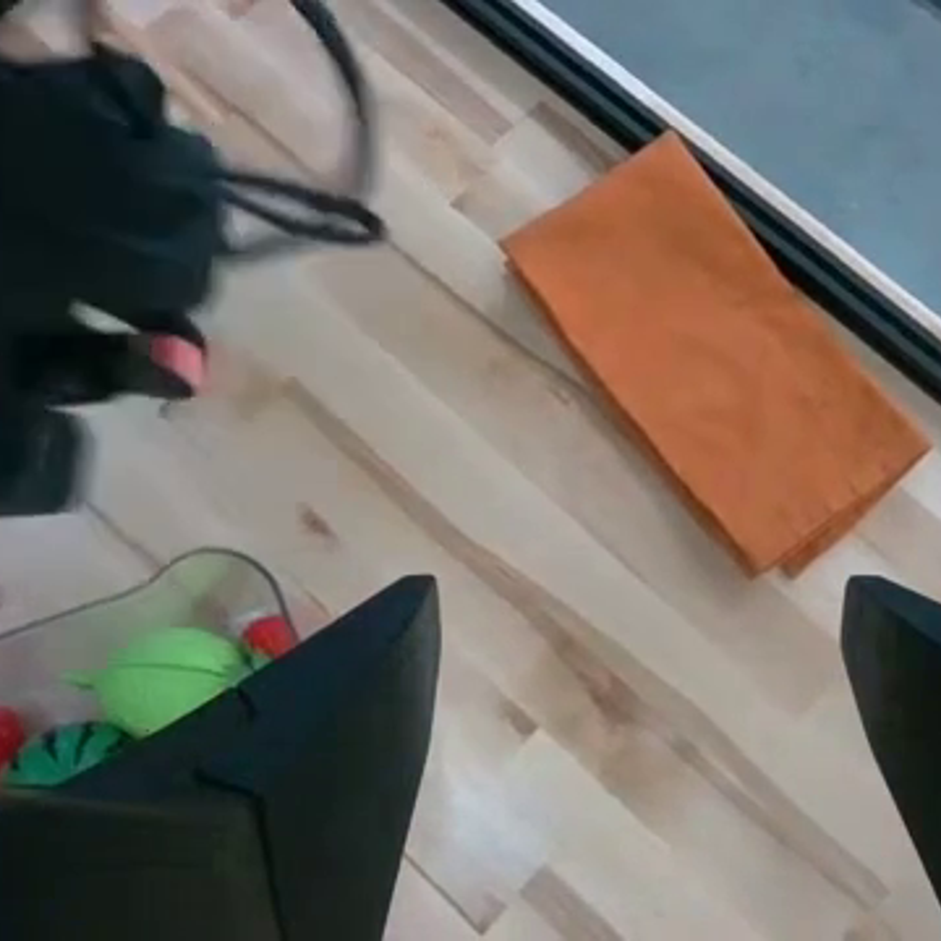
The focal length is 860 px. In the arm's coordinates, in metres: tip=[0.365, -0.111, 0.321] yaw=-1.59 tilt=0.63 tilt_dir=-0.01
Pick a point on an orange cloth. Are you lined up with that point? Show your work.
Orange cloth: at (707, 354)
Going straight down, the gripper lands at: (615, 684)
Error right in the picture ≈ 0.051 m
Error up in the picture ≈ 0.173 m
Picture right, in the arm's axes = (cos(yaw), sin(yaw)) = (cos(-1.59), sin(-1.59)) = (-0.019, -1.000)
Picture up, in the arm's axes = (-sin(yaw), cos(yaw)) = (1.000, -0.019)
Move = error right * picture right + error up * picture up = 0.051 * (-0.019, -1.000) + 0.173 * (1.000, -0.019) = (0.172, -0.054) m
Target = tip + move = (0.365, -0.111) + (0.172, -0.054) = (0.537, -0.165) m
Distance to move = sqrt(0.172^2 + (-0.054)^2) = 0.180 m
Lined up (within 0.02 m)? 0.180 >= 0.02, so no
